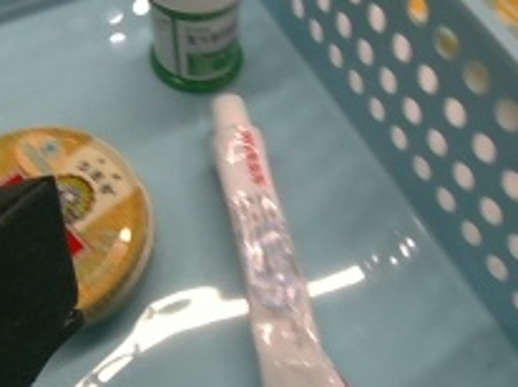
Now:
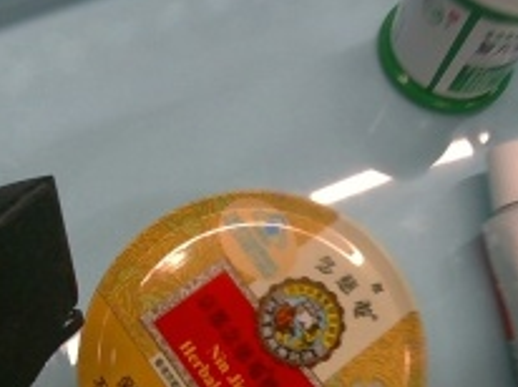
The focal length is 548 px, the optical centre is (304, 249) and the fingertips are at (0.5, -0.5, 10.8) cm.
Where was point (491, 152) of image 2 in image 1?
[212, 105]
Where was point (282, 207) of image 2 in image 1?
[57, 135]
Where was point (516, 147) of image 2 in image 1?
[225, 99]
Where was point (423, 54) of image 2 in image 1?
[165, 53]
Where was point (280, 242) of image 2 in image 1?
[55, 155]
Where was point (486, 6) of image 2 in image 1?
[177, 11]
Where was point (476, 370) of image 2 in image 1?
[212, 245]
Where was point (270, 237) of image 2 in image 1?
[48, 153]
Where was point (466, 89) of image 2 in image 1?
[199, 72]
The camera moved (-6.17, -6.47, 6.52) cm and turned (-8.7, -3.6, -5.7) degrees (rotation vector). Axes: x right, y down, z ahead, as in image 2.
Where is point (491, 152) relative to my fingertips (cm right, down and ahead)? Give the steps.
In image 1: (212, 105)
Lens distortion: small
Without the rotation = (212, 105) rotated by (8.7, 3.6, 5.7) degrees = (263, 6)
Shift in x = 263 − 491 = -228 px
Pixels from centre = 263 − 304 = -41 px
Depth = (focal length × move right − pixels from centre × move ahead) ÷ shift = (548 × (-6.17) − (-41) × 6.52) ÷ (-228) = (-3381.16 − (-267.32)) ÷ (-228) = -3113.84 ÷ (-228) = 13.7 cm
Right of the camera = (x − centre x) × depth ÷ focal length = (491 − 304) × 13.7 ÷ 548 = 4.7 cm
Down from the camera = (y − centre y) × depth ÷ focal length = (152 − 249) × 13.7 ÷ 548 = -2.4 cm
From the fingertips = (right, down, depth) − fingertips = (4.7, -2.4, 13.7) − (0.5, -0.5, 10.8) = (4.2, -1.9, 2.9) cm
Would closing now pinch that exact spot? no
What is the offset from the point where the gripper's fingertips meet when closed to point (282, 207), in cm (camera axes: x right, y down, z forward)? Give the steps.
In image 1: (57, 135)
Lens distortion: small
Without the rotation = (57, 135) rotated by (8.7, 3.6, 5.7) degrees = (104, 26)
Shift in y = 26 − 207 = -181 px
Pixels from centre = 26 − 249 = -223 px
Depth = (focal length × move down − pixels from centre × move ahead) ÷ shift = (548 × (-6.47) − (-223) × 6.52) ÷ (-181) = (-3545.56 − (-1453.96)) ÷ (-181) = -2091.6 ÷ (-181) = 11.6 cm
Right of the camera = (x − centre x) × depth ÷ focal length = (282 − 304) × 11.6 ÷ 548 = -0.5 cm
Down from the camera = (y − centre y) × depth ÷ focal length = (207 − 249) × 11.6 ÷ 548 = -0.9 cm
From the fingertips = (right, down, depth) − fingertips = (-0.5, -0.9, 11.6) − (0.5, -0.5, 10.8) = (-1.0, -0.4, 0.8) cm
Would closing now pinch that exact spot? maybe
